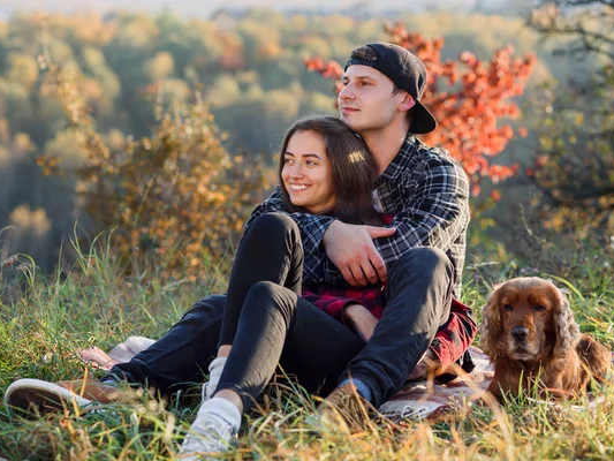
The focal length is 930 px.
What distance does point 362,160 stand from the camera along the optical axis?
13.3 ft

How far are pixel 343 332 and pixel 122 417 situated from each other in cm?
88

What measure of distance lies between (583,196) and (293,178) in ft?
22.8

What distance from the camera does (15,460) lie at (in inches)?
117

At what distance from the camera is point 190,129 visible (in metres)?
10.0

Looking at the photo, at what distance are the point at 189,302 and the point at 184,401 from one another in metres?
2.06

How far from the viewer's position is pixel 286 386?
3.25 m

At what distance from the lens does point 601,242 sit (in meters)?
7.42

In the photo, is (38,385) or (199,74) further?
(199,74)

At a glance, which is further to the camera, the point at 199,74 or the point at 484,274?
the point at 199,74

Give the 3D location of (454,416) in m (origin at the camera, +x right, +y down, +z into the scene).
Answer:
(0.52, 0.66, 3.28)

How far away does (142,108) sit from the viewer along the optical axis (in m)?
27.0

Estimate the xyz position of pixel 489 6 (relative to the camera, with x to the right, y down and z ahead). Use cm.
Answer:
(722, -889, 3678)

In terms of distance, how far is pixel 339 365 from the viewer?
3.41 metres

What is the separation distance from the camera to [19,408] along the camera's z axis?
10.5ft

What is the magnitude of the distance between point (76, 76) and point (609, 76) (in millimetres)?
5846

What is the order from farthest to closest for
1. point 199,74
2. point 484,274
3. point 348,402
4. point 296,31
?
point 296,31
point 199,74
point 484,274
point 348,402

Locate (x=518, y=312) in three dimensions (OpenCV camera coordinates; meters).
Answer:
(0.81, 0.32, 3.55)

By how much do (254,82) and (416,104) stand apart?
27.3 meters

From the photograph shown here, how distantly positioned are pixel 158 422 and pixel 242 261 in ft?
2.65

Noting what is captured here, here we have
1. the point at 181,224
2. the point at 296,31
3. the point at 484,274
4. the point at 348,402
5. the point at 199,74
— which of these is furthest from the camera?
the point at 296,31

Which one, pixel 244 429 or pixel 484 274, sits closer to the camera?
pixel 244 429

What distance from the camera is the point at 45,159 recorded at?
10.2 m
